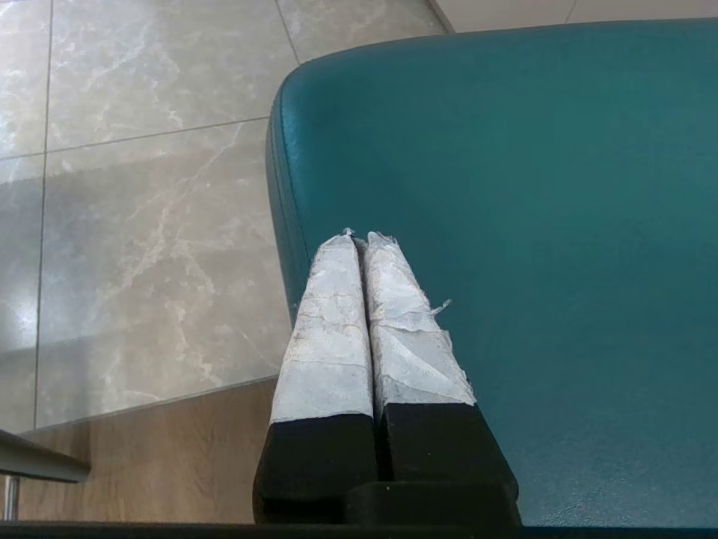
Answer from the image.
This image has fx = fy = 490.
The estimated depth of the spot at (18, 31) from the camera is 1.207 m.
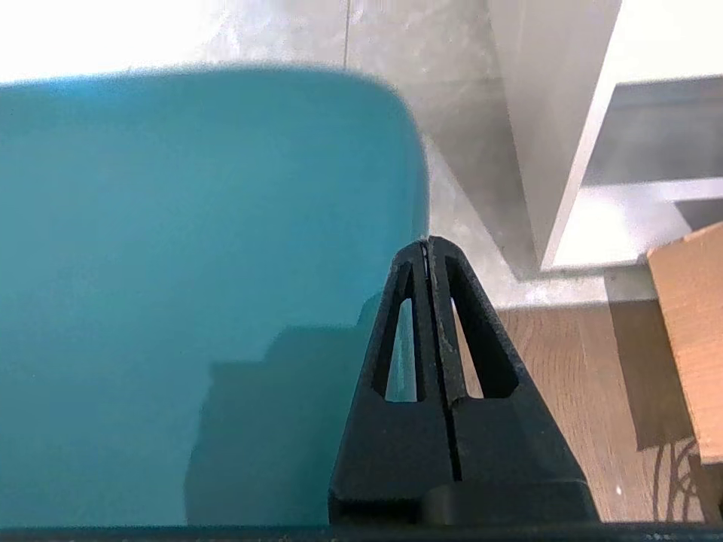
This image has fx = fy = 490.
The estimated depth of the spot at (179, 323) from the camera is 0.185 m.
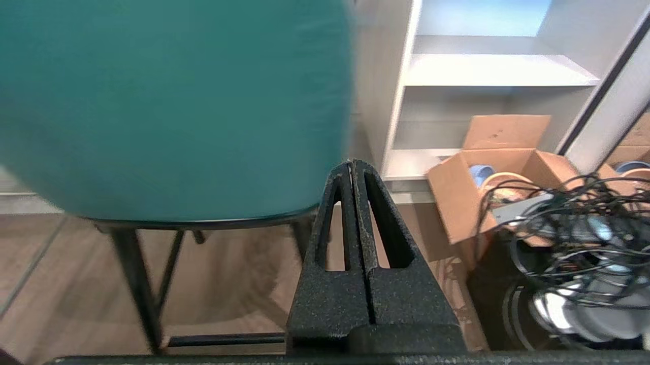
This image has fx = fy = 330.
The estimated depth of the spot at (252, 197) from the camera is 0.333 m.
